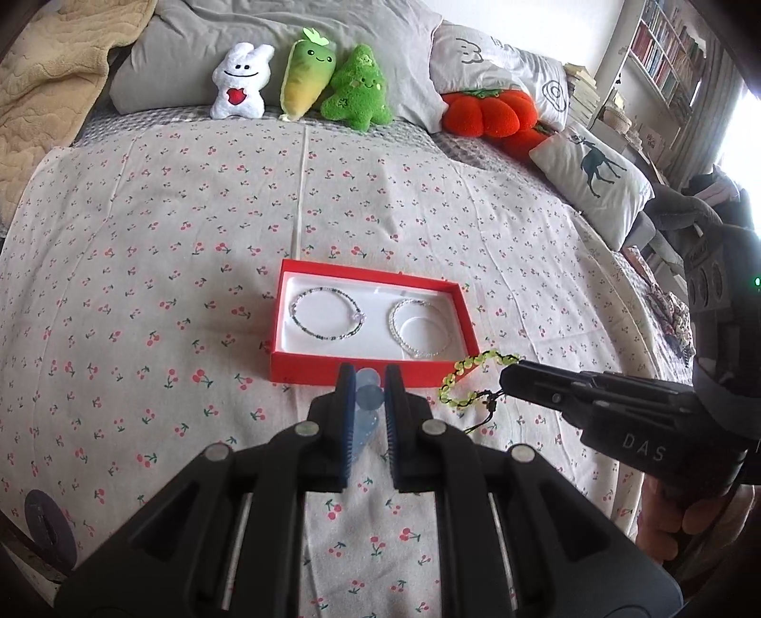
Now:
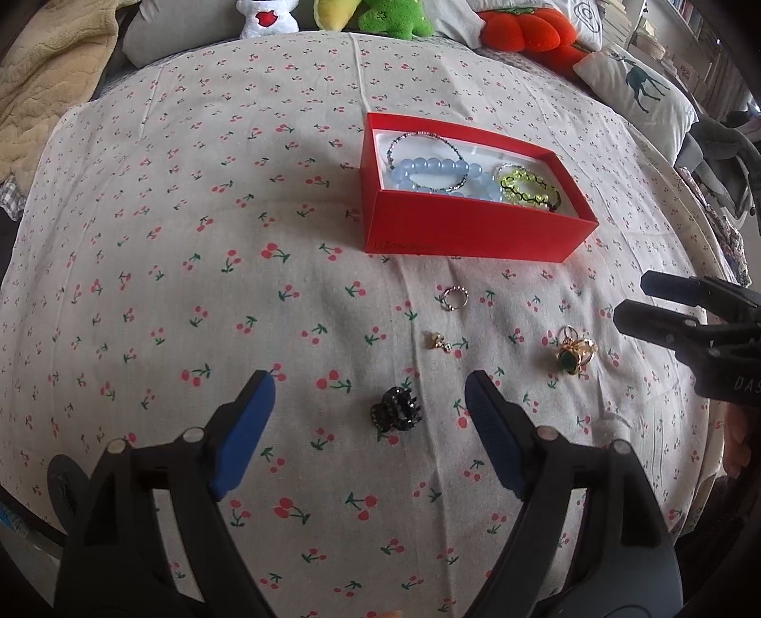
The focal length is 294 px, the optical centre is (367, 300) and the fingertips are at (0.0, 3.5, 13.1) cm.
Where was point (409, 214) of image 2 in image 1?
[298, 367]
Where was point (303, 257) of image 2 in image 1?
[222, 384]
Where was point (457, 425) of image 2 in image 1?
[327, 517]
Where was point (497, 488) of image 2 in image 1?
[356, 563]
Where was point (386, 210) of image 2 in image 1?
[279, 365]
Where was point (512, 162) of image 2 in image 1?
[413, 297]
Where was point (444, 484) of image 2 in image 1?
[313, 555]
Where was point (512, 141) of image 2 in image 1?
[417, 279]
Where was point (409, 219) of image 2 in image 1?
[299, 369]
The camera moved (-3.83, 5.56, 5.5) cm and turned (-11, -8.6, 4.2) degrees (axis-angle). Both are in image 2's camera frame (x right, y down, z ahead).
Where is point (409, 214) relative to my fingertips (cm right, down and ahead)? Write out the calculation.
Same point in image 1: (298, 367)
Lens distortion: small
With the camera's turn undone = (298, 367) rotated by (11, 8.6, -4.2) degrees = (347, 312)
Shift in y = 312 - 214 = 98 px
Pixels from centre = 312 - 300 = 12 px
Depth = (focal length * move down - pixels from centre * move ahead) / shift = (294 * 5.56 - 12 * 5.5) / 98 = (1634.64 - 66) / 98 = 1568.64 / 98 = 16.0 cm
Right of the camera ~ 2.3 cm
Down from the camera ~ -4.8 cm
From the fingertips = (right, down, depth) - fingertips = (2.3, -4.8, 16.0) - (0.0, 3.5, 13.1) = (2.3, -8.3, 2.9) cm
Would the fingertips close on that exact spot? no
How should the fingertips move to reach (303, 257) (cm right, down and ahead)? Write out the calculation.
Same point in image 1: (222, 384)
Lens distortion: too large to triangulate
Depth by eye ~ 16.8 cm
Right of the camera = (x - centre x) * depth / focal length = (303 - 367) * 16.8 / 294 = -3.7 cm
Down from the camera = (y - centre y) * depth / focal length = (257 - 300) * 16.8 / 294 = -2.5 cm
From the fingertips = (right, down, depth) - fingertips = (-3.7, -2.5, 16.8) - (0.0, 3.5, 13.1) = (-3.7, -6.0, 3.7) cm
Would the fingertips close on that exact spot? no
